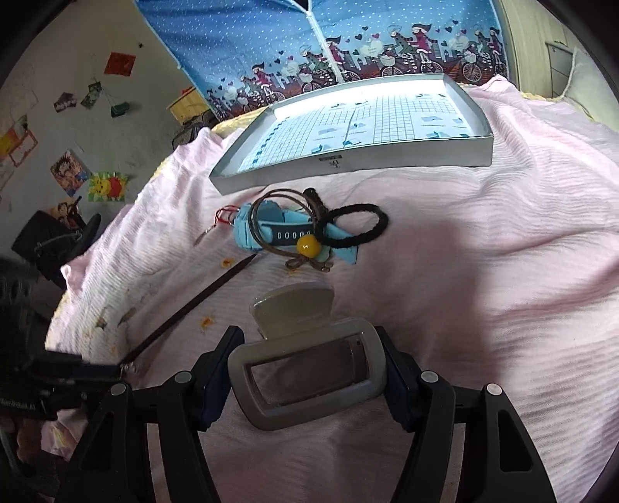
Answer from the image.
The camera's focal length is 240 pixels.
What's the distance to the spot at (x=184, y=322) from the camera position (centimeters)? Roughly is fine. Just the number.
15

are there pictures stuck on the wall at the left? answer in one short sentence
yes, there are several pictures stuck on the wall.

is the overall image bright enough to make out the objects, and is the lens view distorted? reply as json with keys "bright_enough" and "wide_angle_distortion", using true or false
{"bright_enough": true, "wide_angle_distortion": true}

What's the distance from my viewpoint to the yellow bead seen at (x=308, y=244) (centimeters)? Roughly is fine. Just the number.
17

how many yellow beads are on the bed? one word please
one

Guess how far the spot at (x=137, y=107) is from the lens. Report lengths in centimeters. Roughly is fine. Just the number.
145

